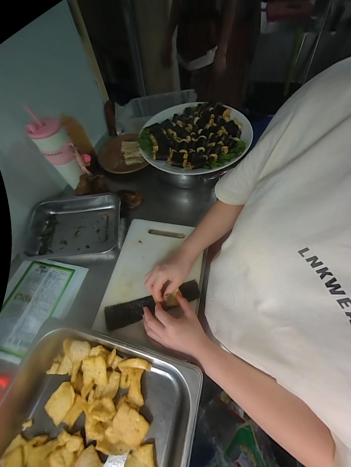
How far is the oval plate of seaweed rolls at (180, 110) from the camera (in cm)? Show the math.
Edge pixels: (139, 133), (252, 128)
True span ≈ 35.5 cm
Span in the image = √((252 − 139)² + (133 − 128)²) = 113 px
Focal length ≈ 180 px
Depth = focal length × true span ÷ span in the image = 180 × 35.5 ÷ 113 = 56.5 cm
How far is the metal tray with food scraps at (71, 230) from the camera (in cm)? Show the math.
Edge pixels: (24, 231), (119, 224)
True span ≈ 27.3 cm
Span in the image = √((119 − 24)² + (231 − 224)²) = 95 px
Depth = focal length × true span ÷ span in the image = 180 × 27.3 ÷ 95 = 51.7 cm
